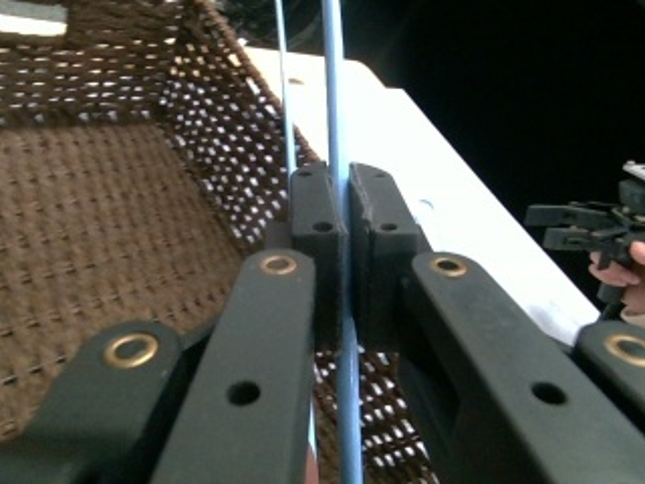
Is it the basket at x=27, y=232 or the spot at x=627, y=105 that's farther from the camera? The spot at x=627, y=105
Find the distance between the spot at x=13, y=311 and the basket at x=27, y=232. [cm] 5 centimetres
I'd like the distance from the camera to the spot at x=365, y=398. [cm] 29 centimetres
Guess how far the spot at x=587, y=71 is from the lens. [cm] 112 centimetres
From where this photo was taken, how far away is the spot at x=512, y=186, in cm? 126 centimetres
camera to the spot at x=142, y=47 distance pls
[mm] 335 millimetres
